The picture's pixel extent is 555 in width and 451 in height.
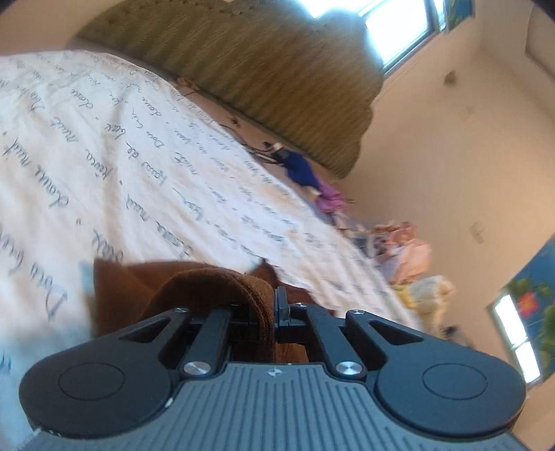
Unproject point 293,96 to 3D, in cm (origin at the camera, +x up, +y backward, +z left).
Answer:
(68.6, -119.8, -9.3)

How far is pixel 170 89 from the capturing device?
1.459 feet

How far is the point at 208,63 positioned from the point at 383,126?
5.535ft

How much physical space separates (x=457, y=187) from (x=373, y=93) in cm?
111.3

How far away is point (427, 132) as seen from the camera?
194.7cm

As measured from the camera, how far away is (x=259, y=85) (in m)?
1.04

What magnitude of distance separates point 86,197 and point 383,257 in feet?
3.16

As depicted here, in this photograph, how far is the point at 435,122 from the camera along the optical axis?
1899mm

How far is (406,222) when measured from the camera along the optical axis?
1130 millimetres

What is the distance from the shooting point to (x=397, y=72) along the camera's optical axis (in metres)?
1.49

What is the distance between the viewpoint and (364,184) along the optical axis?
2255mm

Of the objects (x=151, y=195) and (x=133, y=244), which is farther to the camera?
(x=151, y=195)

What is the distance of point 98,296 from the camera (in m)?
0.15

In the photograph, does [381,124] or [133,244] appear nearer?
[133,244]

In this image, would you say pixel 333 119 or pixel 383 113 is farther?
pixel 383 113

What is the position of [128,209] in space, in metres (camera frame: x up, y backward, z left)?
(0.020, -0.219, 0.141)

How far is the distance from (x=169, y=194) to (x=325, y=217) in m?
0.77

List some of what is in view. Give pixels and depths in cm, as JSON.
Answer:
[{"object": "blue garment", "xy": [304, 170], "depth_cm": 100.3}, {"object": "white sheet", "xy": [104, 146], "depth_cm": 23.0}, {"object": "green tufted headboard", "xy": [260, 76], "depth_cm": 99.5}, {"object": "small brown knitted garment", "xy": [139, 295], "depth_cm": 16.7}]
